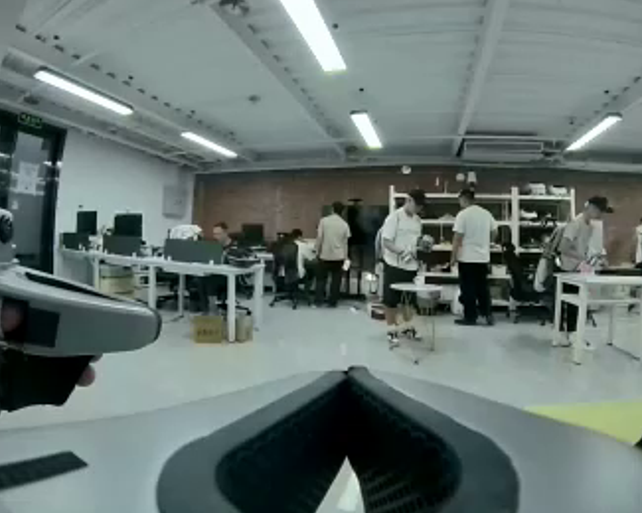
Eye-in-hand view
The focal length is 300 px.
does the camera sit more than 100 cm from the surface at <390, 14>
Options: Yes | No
Yes
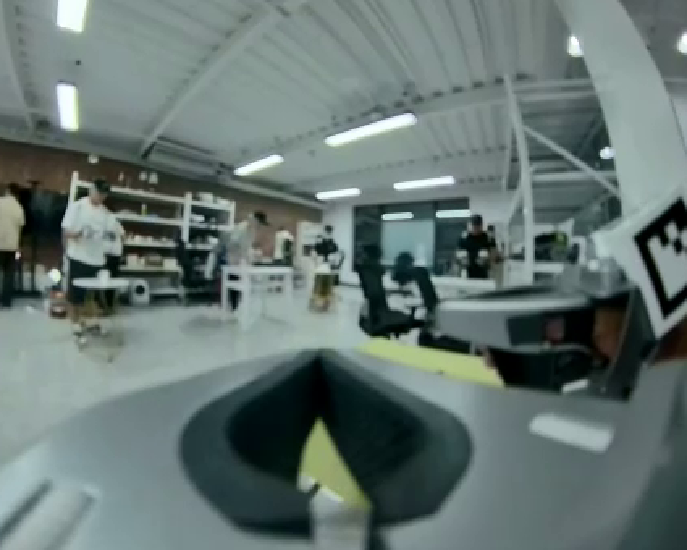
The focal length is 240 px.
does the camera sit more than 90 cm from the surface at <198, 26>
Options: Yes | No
Yes
